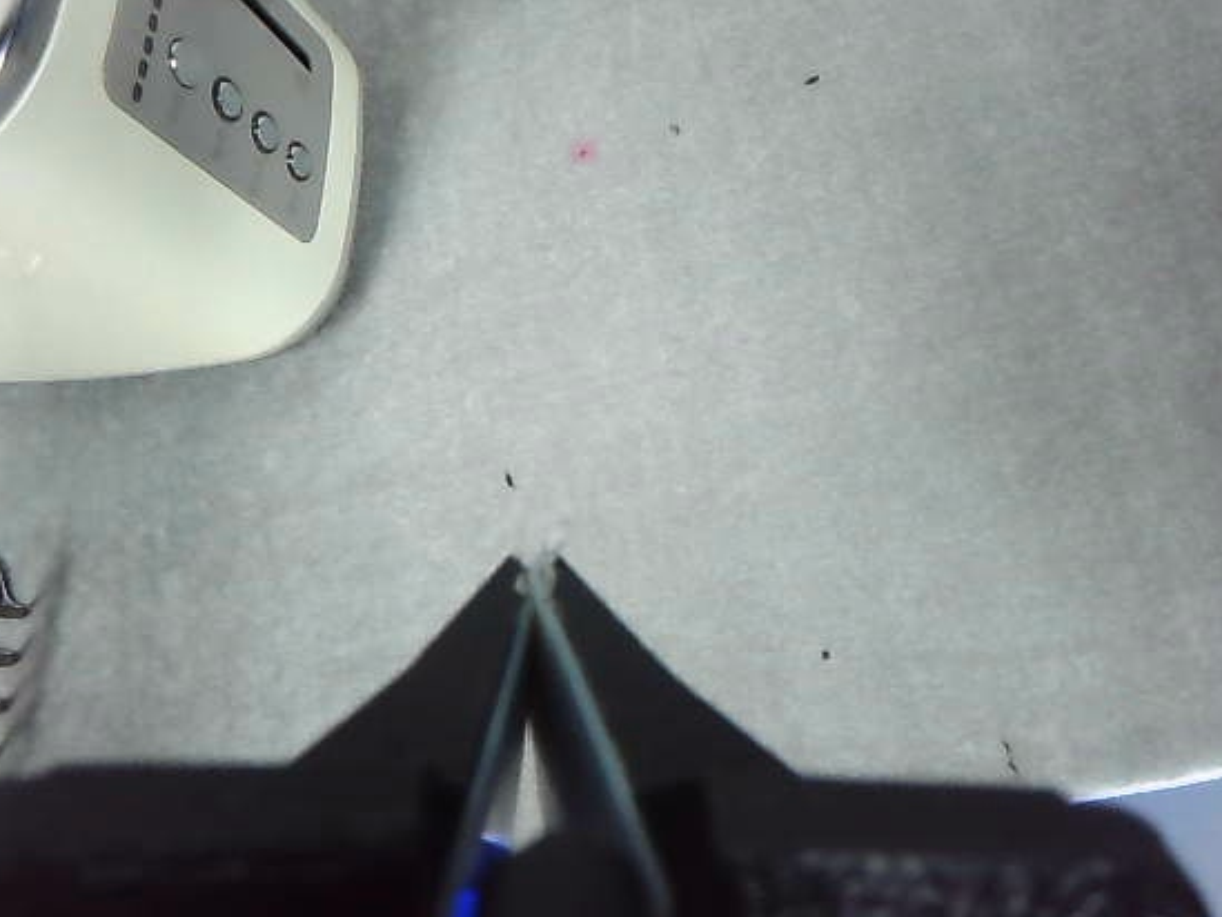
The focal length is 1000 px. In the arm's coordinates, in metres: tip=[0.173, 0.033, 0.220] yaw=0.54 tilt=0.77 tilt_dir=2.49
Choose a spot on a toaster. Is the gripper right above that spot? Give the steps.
Toaster: pixel (70, 143)
Going straight down, the gripper lands at: (765, 668)
Offset right in the picture ~ -0.155 m
Offset up in the picture ~ 0.127 m
Picture right, in the arm's axes = (cos(yaw), sin(yaw)) = (cos(0.54), sin(0.54)) = (0.858, 0.514)
Picture up, in the arm's axes = (-sin(yaw), cos(yaw)) = (-0.514, 0.858)
Move = offset right * picture right + offset up * picture up = -0.155 * (0.858, 0.514) + 0.127 * (-0.514, 0.858) = (-0.198, 0.029) m
Target = tip + move = (0.173, 0.033) + (-0.198, 0.029) = (-0.025, 0.062) m
Length of the move = sqrt((-0.198)**2 + 0.029**2) = 0.200 m
Lined up (within 0.02 m)? 0.200 >= 0.02, so no
